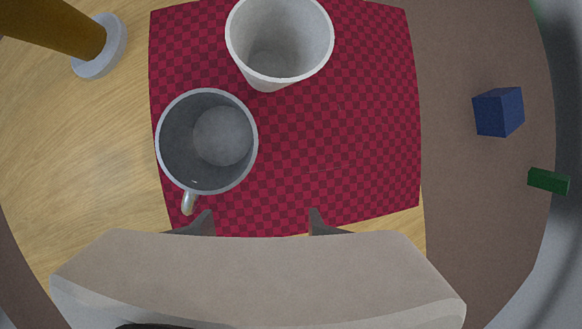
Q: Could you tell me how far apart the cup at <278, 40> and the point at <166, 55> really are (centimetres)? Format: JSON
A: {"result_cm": 13.5}
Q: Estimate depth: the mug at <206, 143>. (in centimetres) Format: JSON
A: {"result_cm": 23.8}
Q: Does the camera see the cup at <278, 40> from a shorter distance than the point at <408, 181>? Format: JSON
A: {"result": true}
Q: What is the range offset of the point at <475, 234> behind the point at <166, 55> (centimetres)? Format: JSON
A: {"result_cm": 124.6}
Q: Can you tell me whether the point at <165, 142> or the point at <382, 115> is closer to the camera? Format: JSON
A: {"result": "point at <165, 142>"}
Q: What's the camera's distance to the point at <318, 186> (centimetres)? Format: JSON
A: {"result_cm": 27.5}
